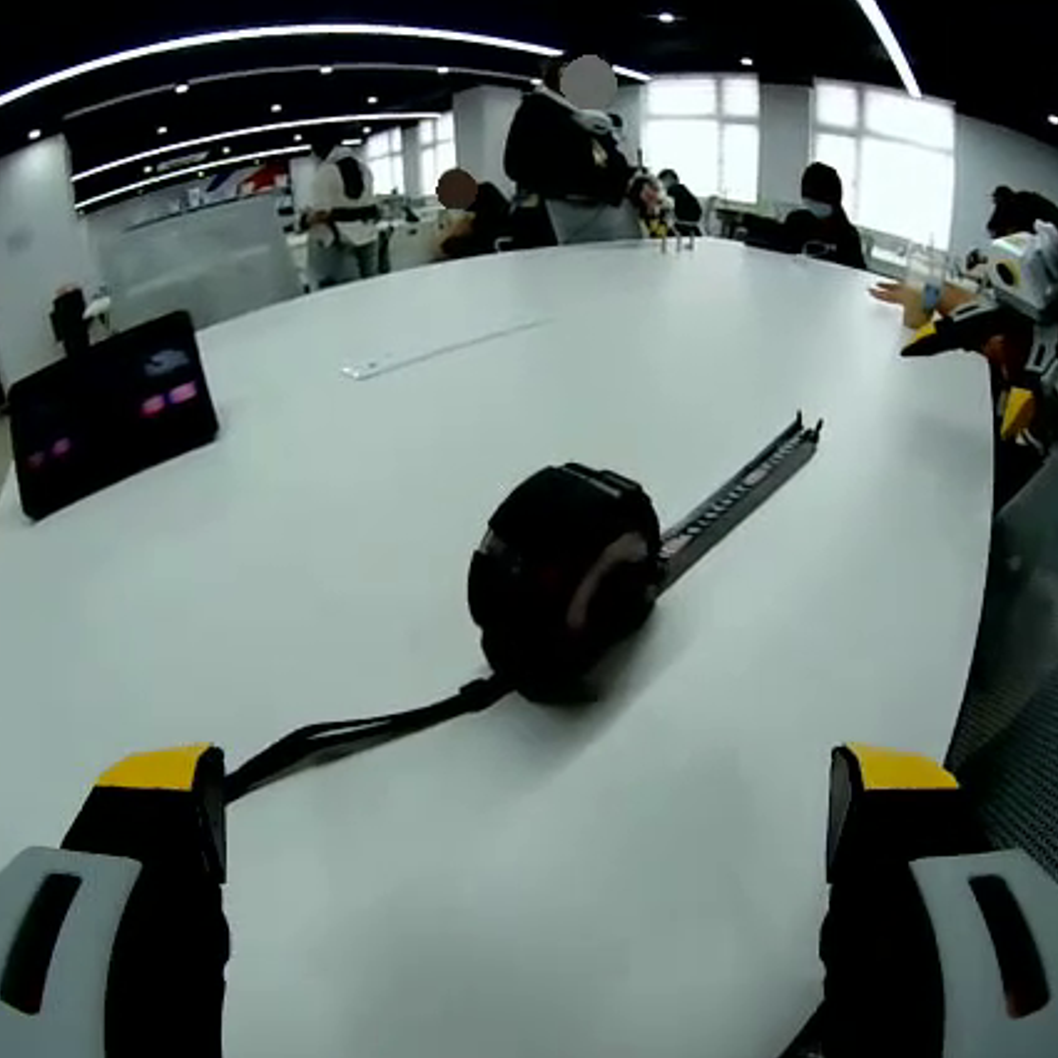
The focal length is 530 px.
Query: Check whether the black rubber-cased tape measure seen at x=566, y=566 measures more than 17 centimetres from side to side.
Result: nope
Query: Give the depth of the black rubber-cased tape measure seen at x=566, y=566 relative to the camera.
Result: 18.0 centimetres
